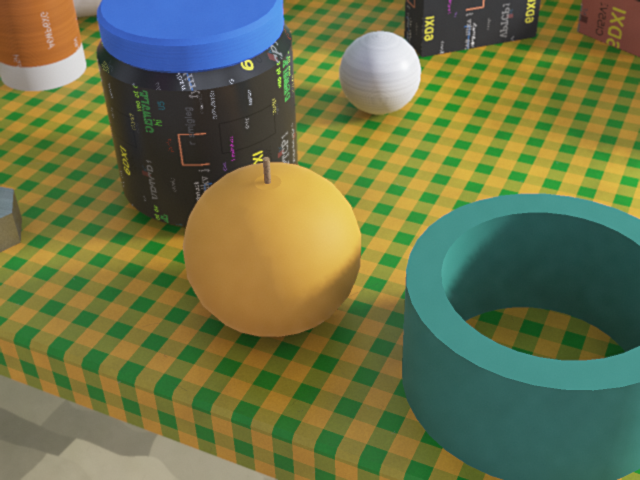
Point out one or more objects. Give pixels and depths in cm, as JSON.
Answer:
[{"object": "ball", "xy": [379, 73], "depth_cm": 46.2}]

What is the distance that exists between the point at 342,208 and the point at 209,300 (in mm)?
60

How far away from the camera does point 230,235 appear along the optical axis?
32.4cm

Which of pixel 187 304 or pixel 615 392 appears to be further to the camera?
pixel 187 304

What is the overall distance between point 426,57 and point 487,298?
0.220 metres

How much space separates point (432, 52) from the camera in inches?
21.27

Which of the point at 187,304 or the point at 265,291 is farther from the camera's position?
the point at 187,304

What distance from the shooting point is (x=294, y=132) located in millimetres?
420

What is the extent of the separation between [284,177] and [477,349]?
0.099 m

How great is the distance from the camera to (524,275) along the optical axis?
1.183 ft

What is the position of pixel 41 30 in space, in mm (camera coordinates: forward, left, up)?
(501, 152, 114)

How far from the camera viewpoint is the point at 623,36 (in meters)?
0.536

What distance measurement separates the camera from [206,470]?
4.185 feet

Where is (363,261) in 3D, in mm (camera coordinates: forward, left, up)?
(396, -19, -9)

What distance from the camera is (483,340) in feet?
0.951

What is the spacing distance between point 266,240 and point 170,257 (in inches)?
3.69

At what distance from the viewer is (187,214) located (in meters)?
0.405

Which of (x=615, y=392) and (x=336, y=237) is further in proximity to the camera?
(x=336, y=237)
